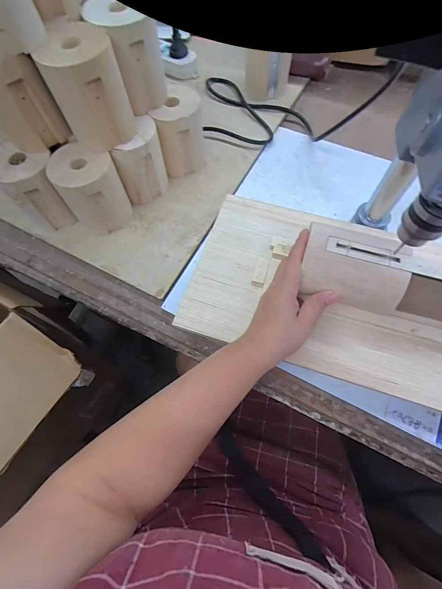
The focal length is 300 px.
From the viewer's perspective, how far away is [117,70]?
0.333 m

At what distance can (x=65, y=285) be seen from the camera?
0.451m

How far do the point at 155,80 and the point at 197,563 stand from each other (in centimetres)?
48.7

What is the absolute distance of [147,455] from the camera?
24.8 centimetres

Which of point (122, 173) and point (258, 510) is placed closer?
point (258, 510)

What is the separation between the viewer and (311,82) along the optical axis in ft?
1.943

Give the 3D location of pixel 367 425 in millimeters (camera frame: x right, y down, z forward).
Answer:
(173, 155, 353)

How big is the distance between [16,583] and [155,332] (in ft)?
0.938

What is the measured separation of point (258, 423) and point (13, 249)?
461mm

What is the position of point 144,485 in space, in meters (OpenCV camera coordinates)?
(-0.062, 0.154, 0.240)

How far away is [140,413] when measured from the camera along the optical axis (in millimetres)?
270

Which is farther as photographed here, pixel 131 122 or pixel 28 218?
pixel 28 218

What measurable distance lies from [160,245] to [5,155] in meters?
0.219

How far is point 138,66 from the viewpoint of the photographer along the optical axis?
14.08 inches

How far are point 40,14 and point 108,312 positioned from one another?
0.342 meters

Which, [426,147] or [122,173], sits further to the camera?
[122,173]

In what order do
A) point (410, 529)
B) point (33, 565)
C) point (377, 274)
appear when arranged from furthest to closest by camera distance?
point (410, 529), point (377, 274), point (33, 565)

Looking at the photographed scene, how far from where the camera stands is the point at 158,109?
16.07 inches

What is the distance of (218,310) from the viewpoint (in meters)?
0.363

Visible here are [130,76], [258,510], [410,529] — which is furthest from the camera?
[410,529]

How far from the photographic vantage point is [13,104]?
32.8 centimetres

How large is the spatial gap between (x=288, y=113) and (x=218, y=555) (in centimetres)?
62.9

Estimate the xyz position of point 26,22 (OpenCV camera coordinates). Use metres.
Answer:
(-0.190, -0.265, 0.290)
